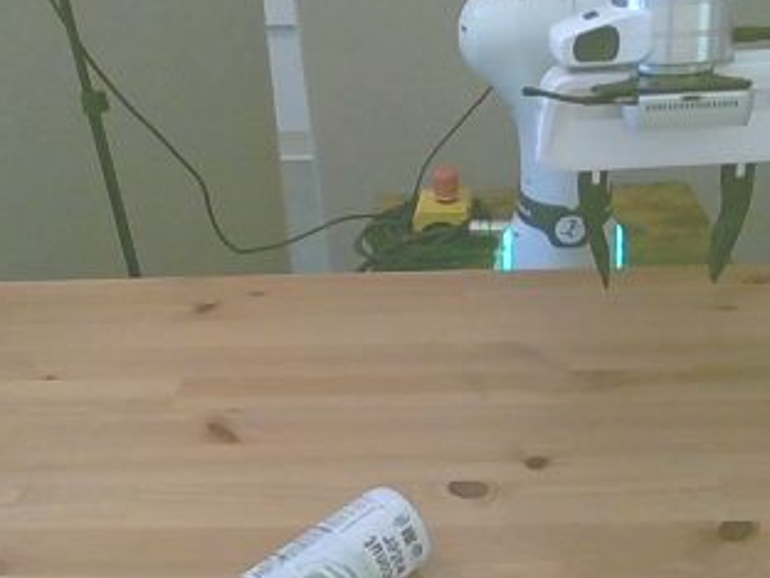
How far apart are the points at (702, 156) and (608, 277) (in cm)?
11.5
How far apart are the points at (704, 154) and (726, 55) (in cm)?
7.3
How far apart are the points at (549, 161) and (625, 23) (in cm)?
11.0
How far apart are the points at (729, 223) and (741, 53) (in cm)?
12.5
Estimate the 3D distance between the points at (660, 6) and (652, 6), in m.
0.005
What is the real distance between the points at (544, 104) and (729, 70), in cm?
13.2
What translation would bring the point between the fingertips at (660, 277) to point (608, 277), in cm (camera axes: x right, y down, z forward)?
-4.3, 0.1, -1.0
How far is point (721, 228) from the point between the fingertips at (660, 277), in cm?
6.1
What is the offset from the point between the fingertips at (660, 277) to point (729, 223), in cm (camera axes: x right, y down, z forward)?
4.5, -3.9, -3.2
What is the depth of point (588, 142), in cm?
70.1
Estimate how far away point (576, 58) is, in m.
0.662
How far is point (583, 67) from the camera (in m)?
0.665
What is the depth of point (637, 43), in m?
0.651
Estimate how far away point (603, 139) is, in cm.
70.0
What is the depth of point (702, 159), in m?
0.705
